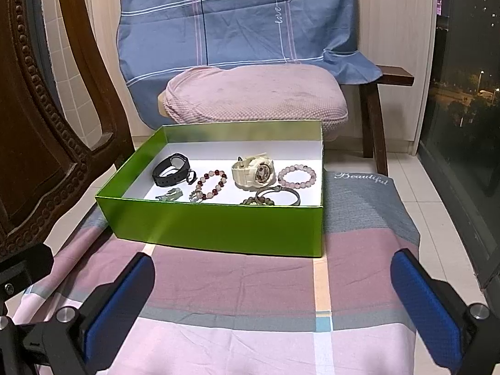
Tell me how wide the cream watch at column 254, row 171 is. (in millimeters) I'd estimate 61 millimeters.
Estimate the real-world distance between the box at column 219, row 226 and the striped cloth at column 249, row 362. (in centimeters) Roughly 14.3 centimeters.
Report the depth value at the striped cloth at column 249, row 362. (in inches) It's 8.0 inches away.
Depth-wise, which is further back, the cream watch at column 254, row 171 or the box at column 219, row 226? The cream watch is the farther one.
